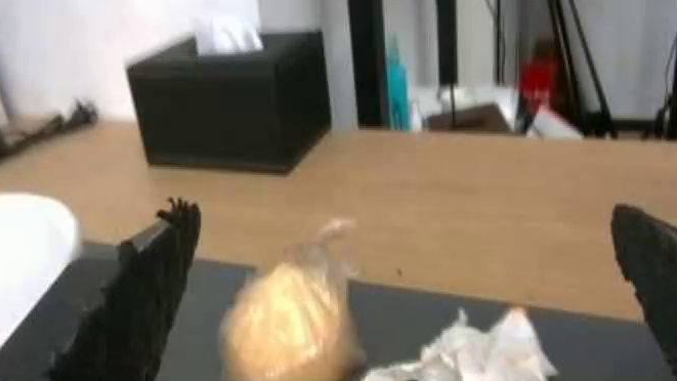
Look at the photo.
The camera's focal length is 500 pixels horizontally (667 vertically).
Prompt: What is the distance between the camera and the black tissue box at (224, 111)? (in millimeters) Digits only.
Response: 535

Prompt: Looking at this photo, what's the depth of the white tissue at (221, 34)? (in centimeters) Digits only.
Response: 57.3

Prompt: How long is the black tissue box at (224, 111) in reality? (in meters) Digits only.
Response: 0.222

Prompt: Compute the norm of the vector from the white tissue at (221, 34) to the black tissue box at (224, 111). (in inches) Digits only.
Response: 3.3

